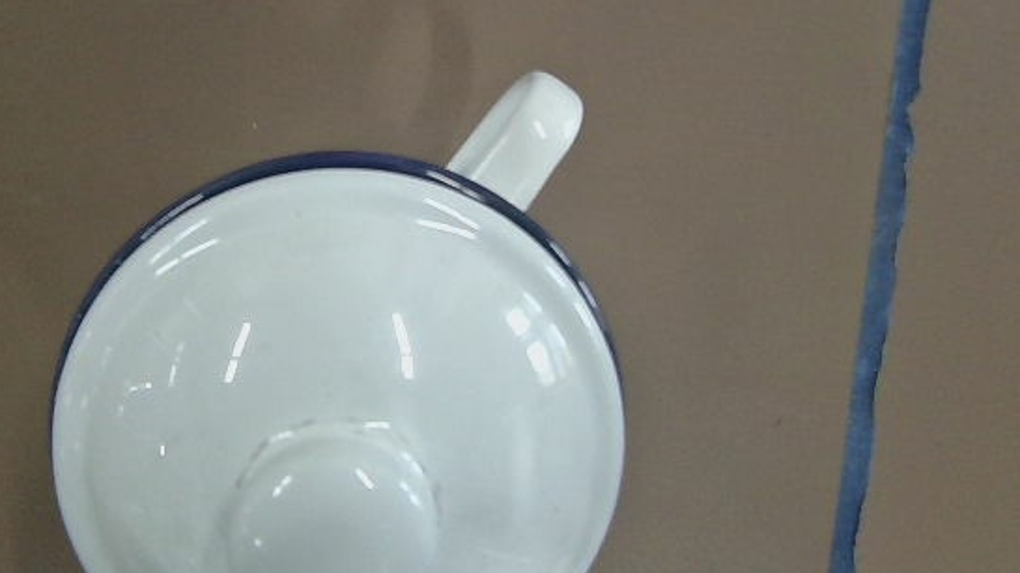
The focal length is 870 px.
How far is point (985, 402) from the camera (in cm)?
27.7
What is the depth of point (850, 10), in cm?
25.5
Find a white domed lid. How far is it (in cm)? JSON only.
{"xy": [348, 409], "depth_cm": 15.2}
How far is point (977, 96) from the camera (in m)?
0.26
